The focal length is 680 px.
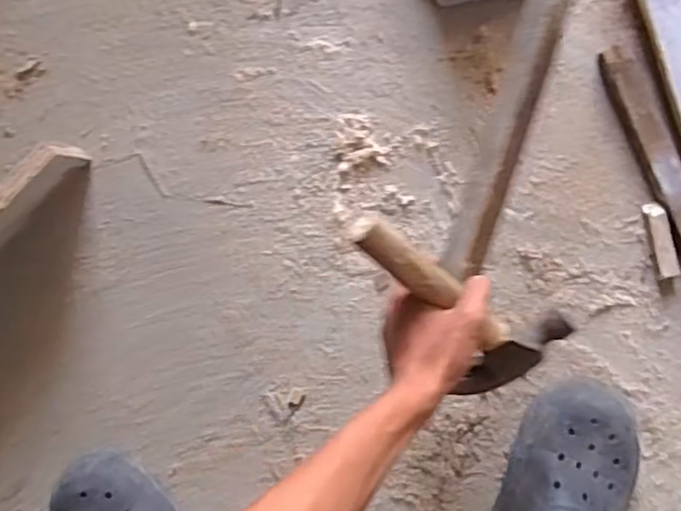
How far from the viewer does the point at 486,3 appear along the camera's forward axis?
72.6 cm

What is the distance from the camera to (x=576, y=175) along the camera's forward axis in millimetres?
700

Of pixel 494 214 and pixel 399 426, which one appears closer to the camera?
pixel 399 426

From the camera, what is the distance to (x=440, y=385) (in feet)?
1.621

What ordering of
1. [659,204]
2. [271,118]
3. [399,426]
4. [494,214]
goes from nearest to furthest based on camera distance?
[399,426]
[494,214]
[659,204]
[271,118]

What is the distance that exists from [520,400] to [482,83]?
33.5cm

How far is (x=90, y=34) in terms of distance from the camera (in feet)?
2.535

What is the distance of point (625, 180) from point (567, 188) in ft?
0.200

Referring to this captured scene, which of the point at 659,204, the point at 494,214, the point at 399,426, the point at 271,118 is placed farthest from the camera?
the point at 271,118

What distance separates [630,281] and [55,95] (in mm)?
652

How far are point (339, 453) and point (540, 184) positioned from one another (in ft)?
1.292

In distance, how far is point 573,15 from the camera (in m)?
0.706

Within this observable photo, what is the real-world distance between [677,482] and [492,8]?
20.88 inches

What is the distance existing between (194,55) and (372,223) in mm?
383

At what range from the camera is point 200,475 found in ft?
2.369

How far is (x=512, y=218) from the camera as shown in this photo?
2.303 ft

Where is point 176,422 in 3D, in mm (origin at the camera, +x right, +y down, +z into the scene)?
(-171, 178, 733)

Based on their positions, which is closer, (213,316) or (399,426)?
(399,426)

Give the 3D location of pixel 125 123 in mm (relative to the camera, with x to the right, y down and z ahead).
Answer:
(-232, -143, 763)

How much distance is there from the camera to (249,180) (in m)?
0.739

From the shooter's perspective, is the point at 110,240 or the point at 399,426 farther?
the point at 110,240

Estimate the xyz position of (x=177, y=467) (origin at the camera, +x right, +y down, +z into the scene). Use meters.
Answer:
(-0.167, 0.222, 0.723)

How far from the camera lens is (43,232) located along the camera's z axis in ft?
2.474
